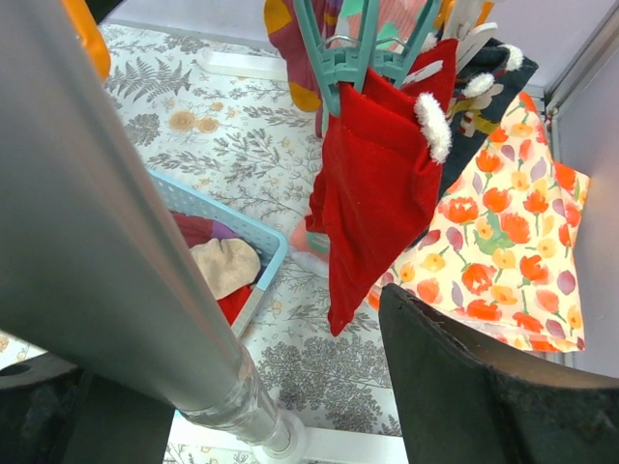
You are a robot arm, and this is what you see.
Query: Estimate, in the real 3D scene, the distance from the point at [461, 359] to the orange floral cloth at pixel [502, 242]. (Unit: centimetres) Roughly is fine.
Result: 50
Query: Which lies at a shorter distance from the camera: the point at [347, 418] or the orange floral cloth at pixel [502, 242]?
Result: point at [347, 418]
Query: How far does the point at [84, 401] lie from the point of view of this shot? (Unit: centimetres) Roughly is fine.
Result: 7
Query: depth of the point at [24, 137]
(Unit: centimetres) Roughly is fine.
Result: 4
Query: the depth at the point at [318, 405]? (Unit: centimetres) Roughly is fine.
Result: 45
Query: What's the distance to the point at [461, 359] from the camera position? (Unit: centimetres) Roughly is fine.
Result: 8
